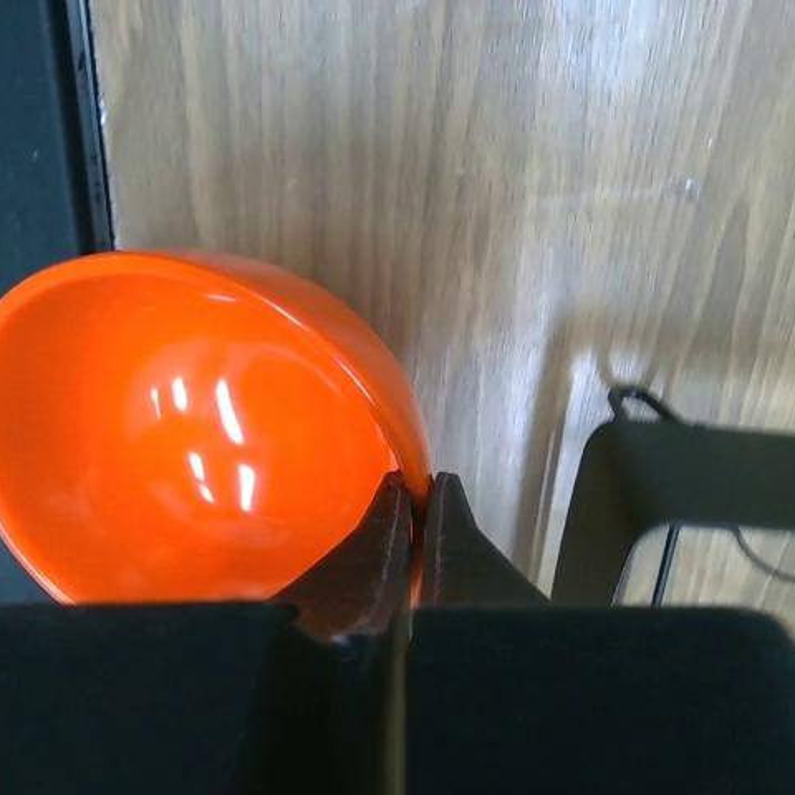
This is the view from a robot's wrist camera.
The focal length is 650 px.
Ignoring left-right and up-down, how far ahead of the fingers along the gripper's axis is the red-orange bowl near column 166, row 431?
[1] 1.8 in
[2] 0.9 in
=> [2]
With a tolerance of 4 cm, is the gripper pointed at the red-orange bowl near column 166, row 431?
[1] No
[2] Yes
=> [1]
